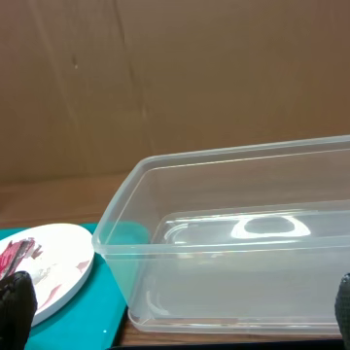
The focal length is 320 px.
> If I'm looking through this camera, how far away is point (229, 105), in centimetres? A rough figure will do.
57 centimetres
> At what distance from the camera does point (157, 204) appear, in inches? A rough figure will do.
17 inches
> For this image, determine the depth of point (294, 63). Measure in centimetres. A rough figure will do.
53 centimetres
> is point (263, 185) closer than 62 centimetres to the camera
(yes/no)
yes
